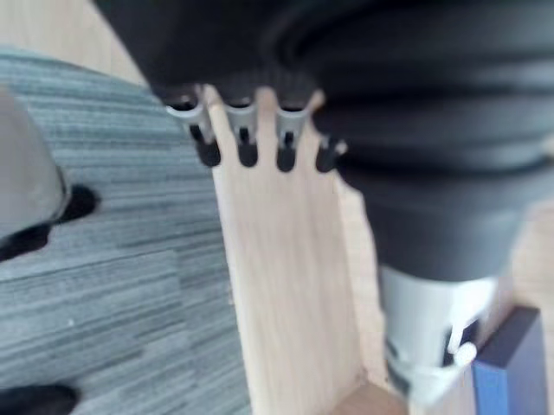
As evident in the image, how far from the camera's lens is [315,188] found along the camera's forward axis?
71.8 centimetres

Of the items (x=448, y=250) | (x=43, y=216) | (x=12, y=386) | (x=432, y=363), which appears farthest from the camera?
(x=12, y=386)

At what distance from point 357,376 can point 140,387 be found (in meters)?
0.56

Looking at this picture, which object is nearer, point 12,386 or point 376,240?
point 376,240

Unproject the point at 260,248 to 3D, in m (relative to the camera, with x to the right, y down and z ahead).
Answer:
(-0.055, 0.082, 0.616)

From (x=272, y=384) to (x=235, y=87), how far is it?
0.70 metres

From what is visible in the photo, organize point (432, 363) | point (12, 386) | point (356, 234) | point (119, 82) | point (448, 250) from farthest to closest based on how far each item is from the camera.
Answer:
point (356, 234) > point (119, 82) > point (12, 386) > point (432, 363) > point (448, 250)

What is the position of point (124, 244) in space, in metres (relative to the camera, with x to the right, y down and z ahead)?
(-0.311, 0.060, 0.512)

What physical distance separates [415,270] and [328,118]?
46 mm

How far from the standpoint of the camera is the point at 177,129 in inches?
22.89

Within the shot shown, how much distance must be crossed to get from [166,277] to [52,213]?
1.165ft

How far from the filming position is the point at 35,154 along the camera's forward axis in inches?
7.11

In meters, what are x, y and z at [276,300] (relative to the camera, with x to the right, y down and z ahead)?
(-0.017, 0.211, 0.636)

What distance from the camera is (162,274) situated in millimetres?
548

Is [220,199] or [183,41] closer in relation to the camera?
[183,41]

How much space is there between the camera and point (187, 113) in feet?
0.35

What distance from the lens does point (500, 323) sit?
43.1 cm

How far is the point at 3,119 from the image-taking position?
0.15m

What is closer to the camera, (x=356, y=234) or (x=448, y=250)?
(x=448, y=250)

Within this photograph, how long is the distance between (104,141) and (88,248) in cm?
20.4

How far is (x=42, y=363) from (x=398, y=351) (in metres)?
0.60

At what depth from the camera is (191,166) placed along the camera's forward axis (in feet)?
1.96

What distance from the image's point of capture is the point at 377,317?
70.1 centimetres
